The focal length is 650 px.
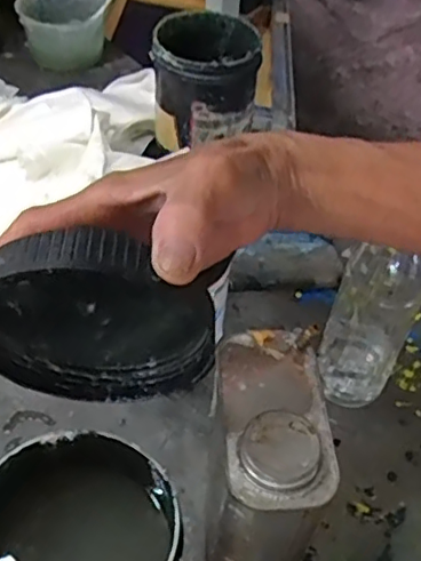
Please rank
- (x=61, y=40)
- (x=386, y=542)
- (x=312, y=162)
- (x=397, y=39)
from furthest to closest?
(x=397, y=39) > (x=61, y=40) > (x=386, y=542) > (x=312, y=162)

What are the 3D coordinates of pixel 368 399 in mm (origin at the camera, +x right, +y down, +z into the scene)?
(137, 103, 557)

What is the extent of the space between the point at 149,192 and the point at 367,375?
30.0cm

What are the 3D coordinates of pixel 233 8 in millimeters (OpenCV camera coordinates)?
(26, -302, 746)

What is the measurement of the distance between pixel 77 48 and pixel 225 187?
636 millimetres

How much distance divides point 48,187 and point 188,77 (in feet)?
0.589

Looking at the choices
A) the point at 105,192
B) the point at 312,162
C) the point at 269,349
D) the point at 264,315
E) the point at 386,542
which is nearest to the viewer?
the point at 105,192

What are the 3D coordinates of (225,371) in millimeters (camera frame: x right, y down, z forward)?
(9, 52, 370)

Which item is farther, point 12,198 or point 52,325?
point 12,198

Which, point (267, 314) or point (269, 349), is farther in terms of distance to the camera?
point (267, 314)

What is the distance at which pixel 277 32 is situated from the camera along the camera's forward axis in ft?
4.070

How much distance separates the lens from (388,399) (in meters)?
0.552

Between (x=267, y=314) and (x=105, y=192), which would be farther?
(x=267, y=314)

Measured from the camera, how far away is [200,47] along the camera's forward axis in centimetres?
69.5

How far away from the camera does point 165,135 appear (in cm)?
67.5

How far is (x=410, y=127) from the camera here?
2.147 metres

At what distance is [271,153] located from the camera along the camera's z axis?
1.069ft

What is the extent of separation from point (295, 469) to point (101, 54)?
27.54 inches

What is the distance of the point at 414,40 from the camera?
226.1cm

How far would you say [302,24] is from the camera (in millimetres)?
2508

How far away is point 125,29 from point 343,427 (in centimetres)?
98.3

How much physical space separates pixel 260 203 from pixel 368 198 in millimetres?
58

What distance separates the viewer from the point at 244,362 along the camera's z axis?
0.375 metres
